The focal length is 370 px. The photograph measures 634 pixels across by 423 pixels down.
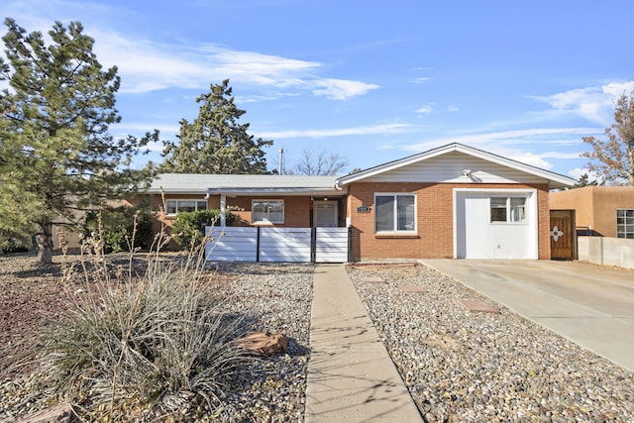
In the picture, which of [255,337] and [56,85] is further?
[56,85]

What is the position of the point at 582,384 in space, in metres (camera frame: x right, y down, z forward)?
(2.44, 1.59, 3.41)

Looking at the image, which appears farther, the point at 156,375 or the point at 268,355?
the point at 268,355

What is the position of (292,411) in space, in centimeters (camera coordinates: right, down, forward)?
(-19, 155, 288)

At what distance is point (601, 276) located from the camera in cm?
936

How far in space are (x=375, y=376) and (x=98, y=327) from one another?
100 inches

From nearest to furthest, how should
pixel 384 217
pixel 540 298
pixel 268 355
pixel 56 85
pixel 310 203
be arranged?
1. pixel 268 355
2. pixel 540 298
3. pixel 56 85
4. pixel 384 217
5. pixel 310 203

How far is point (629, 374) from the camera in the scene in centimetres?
359

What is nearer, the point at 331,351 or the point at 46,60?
the point at 331,351

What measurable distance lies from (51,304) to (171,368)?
3.78m

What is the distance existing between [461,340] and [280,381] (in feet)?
8.03

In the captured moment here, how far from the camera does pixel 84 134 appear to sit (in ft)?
27.7

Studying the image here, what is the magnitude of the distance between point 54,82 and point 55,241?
9.35 m

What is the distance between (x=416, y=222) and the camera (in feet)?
41.2

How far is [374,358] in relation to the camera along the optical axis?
3934mm

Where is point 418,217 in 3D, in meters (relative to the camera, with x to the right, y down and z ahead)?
(3.43, 0.20, 12.55)

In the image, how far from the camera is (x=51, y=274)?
8.12 m

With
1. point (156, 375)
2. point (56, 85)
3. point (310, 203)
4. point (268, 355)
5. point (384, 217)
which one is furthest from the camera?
point (310, 203)

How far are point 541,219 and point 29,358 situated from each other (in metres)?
13.8

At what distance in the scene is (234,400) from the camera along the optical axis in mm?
2943

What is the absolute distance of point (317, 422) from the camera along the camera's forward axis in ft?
8.89

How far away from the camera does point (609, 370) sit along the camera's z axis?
3721 millimetres

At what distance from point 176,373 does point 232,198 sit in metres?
14.2
